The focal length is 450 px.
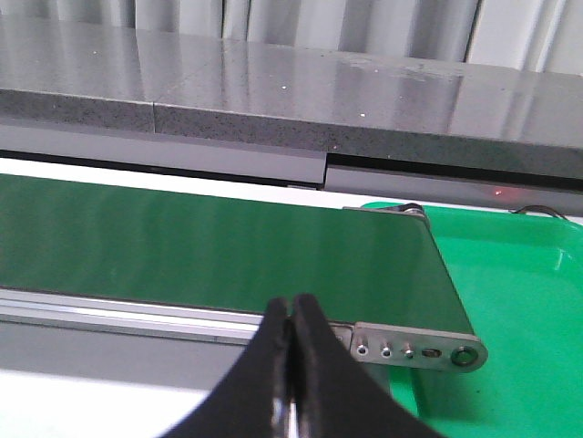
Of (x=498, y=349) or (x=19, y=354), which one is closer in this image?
(x=19, y=354)

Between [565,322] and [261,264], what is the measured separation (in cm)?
28.3

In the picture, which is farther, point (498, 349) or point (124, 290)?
point (498, 349)

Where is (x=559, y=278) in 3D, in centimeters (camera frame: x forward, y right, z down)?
(46.9, 28.1, 7.3)

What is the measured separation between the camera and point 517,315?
406 mm

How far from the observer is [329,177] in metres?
0.605

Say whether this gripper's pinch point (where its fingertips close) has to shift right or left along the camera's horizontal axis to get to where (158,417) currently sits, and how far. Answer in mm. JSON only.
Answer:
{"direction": "left", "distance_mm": 85}

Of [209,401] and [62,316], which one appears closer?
[209,401]

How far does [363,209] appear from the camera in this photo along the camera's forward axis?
0.412m

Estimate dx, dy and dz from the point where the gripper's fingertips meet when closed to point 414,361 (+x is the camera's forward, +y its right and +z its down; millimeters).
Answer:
(161, 74, 62)

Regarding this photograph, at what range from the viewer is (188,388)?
30.6 cm

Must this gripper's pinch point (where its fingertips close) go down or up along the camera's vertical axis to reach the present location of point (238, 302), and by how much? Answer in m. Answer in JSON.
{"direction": "down", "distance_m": 0.027}

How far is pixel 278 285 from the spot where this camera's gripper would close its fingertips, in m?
0.188

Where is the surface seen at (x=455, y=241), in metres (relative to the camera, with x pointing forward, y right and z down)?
(0.507, 0.189, 0.037)

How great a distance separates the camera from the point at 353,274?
32.1 cm

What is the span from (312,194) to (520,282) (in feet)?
0.853

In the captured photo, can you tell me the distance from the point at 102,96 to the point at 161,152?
0.098m

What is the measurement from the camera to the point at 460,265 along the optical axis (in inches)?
18.56

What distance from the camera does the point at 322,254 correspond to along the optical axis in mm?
342

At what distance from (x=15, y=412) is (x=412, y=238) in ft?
1.001

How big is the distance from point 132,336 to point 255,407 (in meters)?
0.252

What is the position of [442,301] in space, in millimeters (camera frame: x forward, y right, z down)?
(302, 103, 62)

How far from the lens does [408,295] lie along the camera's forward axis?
30.5cm

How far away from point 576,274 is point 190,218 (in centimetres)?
40.3

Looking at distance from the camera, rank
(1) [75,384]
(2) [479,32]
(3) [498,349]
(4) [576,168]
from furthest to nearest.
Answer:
(2) [479,32] → (4) [576,168] → (3) [498,349] → (1) [75,384]

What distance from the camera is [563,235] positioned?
1.661ft

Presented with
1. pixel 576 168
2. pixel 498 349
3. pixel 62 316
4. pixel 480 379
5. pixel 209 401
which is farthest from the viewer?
pixel 576 168
